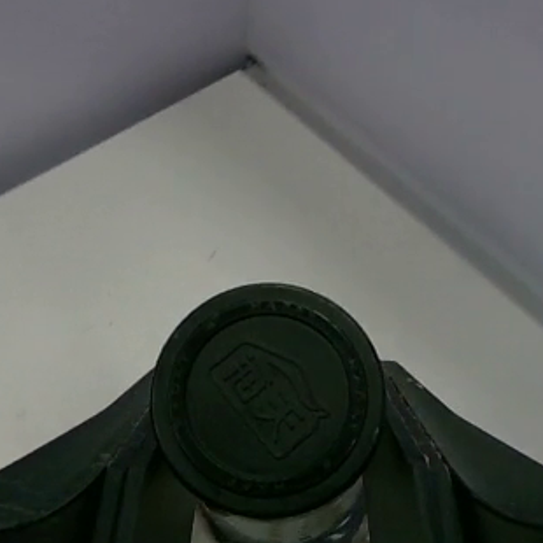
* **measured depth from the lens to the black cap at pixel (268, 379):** 0.092 metres
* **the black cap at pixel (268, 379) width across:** 0.031 metres
